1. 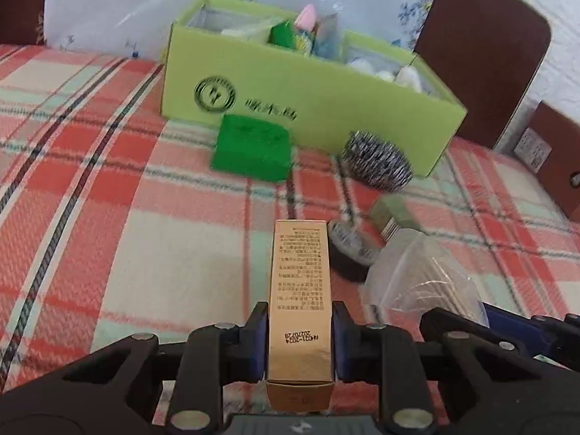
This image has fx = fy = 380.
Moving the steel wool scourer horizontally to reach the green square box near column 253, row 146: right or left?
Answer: left
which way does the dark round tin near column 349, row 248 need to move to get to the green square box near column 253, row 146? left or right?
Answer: left
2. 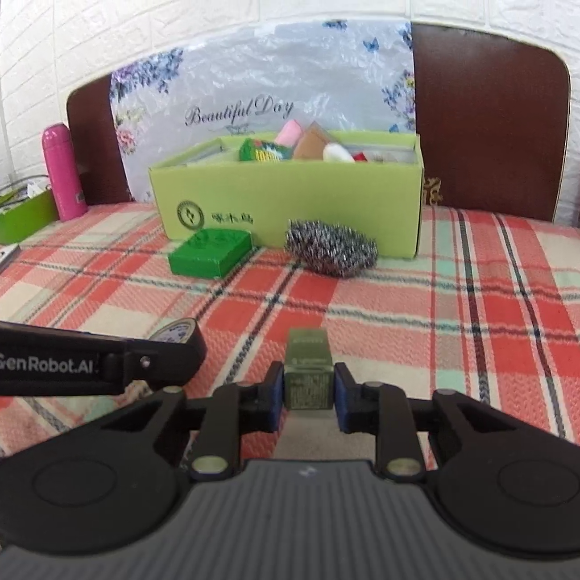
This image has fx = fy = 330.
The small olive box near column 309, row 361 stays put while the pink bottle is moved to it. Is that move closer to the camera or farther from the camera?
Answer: closer
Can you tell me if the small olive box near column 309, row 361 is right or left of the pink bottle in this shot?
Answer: right
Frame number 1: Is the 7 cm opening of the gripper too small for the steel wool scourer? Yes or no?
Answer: no
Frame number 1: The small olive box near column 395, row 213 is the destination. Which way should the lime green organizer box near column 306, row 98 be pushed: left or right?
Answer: right
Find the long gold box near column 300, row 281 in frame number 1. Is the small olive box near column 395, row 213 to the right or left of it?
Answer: right
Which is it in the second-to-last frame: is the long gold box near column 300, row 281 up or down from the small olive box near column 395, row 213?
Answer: down
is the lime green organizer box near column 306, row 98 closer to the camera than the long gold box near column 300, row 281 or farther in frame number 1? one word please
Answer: farther
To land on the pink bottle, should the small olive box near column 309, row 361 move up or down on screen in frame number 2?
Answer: up
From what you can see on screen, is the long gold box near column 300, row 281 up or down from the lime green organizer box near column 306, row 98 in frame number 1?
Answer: down
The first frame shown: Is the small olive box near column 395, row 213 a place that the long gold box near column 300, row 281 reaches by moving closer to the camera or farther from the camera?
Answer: farther
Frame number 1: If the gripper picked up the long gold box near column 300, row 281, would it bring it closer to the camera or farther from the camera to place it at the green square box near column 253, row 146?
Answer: farther
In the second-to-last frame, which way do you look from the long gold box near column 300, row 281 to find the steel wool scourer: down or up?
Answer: up
